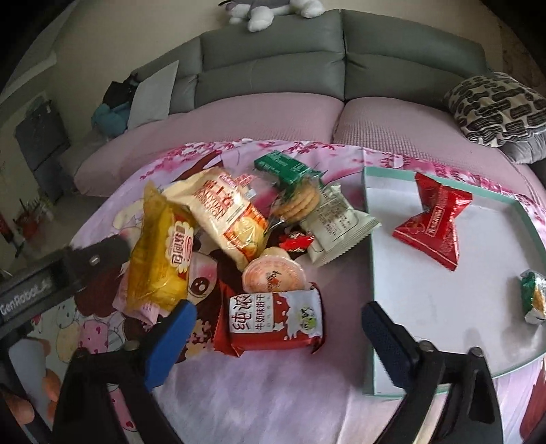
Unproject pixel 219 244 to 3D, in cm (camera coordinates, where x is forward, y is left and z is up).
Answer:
(17.3, 4.9, -0.3)

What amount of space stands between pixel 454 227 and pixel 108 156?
1.21 meters

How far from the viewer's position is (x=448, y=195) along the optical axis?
0.450 feet

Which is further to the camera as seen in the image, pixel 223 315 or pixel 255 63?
pixel 255 63

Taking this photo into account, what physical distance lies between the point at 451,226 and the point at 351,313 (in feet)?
0.39

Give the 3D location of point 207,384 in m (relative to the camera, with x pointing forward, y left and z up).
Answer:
(0.125, 0.052, -0.108)

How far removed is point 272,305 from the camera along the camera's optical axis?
0.14 metres

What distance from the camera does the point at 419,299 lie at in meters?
0.14

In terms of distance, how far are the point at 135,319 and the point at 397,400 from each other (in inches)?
9.29

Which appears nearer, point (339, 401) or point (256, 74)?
point (339, 401)

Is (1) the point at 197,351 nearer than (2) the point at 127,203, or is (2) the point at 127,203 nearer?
(1) the point at 197,351

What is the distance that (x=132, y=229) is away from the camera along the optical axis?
0.24 meters

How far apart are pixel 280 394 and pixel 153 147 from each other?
2.456 feet

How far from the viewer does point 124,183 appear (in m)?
0.35

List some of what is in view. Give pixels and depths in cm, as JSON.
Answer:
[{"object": "red biscuit pack", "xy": [273, 321], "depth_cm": 13.3}, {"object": "red wrapper", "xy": [437, 222], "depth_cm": 14.5}, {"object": "tray", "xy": [444, 307], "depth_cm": 13.0}, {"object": "yellow snack bag", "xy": [160, 253], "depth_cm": 14.2}]

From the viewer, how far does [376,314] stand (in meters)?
0.09

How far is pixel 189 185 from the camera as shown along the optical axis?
0.516 ft

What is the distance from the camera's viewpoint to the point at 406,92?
0.56 meters
